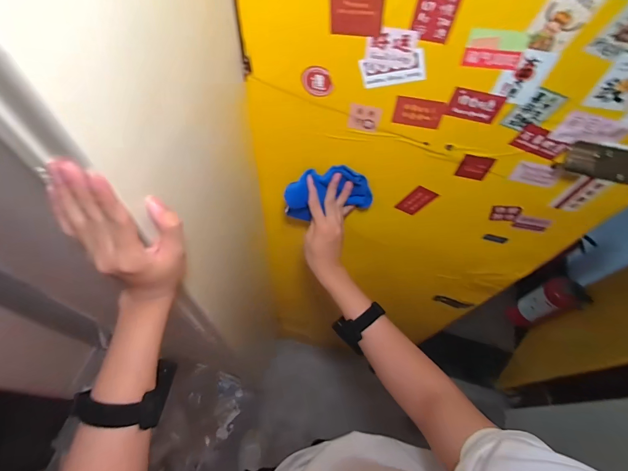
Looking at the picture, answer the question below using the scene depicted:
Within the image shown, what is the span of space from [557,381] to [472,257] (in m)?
1.281

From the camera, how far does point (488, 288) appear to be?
71.8 centimetres

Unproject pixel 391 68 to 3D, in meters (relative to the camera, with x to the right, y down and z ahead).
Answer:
(0.084, -0.181, 0.361)

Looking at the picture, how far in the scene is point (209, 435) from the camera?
4.524 feet

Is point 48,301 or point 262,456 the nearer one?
point 48,301

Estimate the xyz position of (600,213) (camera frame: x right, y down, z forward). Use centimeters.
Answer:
(39.7, -3.1, 46.1)

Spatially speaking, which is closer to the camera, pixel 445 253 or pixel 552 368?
pixel 445 253

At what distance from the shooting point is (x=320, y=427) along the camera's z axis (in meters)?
1.446

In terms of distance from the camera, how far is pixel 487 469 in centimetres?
29.9

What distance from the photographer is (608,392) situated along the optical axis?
4.350 ft

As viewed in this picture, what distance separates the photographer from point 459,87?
1.176 feet

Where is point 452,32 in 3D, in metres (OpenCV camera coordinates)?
(0.131, -0.194, 0.317)

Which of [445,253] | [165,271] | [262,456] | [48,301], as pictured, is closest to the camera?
[165,271]

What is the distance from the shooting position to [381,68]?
36.3cm

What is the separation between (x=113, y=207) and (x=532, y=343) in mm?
1935

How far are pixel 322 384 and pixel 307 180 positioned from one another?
1205 mm

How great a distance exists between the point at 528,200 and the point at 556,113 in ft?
0.626

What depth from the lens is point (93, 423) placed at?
1.012 ft

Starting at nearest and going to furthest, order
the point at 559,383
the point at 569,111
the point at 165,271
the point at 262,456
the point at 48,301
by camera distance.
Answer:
the point at 165,271, the point at 569,111, the point at 48,301, the point at 262,456, the point at 559,383

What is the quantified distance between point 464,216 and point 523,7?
1.370ft

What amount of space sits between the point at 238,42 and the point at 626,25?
366mm

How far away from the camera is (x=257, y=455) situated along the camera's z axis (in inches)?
51.53

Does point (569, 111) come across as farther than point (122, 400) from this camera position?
Yes
